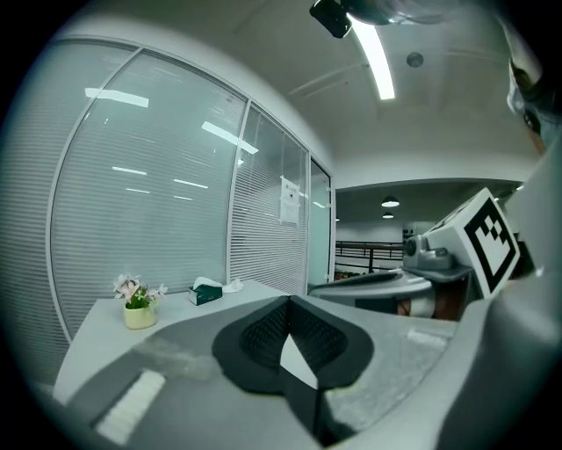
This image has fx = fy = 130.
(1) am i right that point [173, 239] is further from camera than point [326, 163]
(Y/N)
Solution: N
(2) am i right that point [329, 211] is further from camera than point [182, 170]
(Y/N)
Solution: Y
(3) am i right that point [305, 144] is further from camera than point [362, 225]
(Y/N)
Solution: N
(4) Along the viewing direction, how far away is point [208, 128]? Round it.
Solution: 74cm
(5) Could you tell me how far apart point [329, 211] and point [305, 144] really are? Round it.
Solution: 126cm
